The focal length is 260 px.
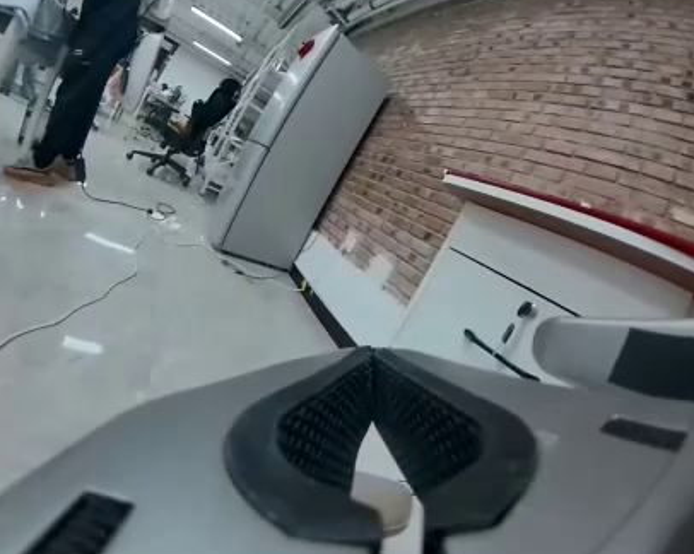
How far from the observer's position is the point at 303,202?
5.117 ft

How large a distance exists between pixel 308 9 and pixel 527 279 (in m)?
3.950

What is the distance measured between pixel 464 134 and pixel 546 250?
40.05 inches

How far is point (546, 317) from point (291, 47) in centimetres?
322.5

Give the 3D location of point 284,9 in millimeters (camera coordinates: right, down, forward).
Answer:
(-1029, -3814, 2469)

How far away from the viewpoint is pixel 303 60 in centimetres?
122.4

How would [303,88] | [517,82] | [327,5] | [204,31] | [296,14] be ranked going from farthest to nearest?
[204,31]
[296,14]
[327,5]
[303,88]
[517,82]

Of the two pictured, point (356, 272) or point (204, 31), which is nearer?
point (356, 272)

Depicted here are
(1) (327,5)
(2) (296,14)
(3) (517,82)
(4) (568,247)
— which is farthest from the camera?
(2) (296,14)

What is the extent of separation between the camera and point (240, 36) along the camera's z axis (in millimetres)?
2925

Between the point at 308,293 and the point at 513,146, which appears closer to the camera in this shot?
the point at 513,146

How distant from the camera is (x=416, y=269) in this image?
1.093 m

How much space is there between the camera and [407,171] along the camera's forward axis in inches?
48.56

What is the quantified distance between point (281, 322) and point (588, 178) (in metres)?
1.358

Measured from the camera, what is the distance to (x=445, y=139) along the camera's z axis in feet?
3.557

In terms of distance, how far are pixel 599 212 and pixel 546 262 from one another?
95mm

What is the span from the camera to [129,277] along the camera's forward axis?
83.7cm

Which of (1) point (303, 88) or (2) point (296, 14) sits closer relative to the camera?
(1) point (303, 88)

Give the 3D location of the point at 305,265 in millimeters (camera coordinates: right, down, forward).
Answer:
(-269, -68, 1655)

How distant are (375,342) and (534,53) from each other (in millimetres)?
1558

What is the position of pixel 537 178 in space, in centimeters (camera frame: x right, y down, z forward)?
(69.4, -33.0, 74.3)

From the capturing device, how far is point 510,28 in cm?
82.4

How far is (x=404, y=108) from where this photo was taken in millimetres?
1350
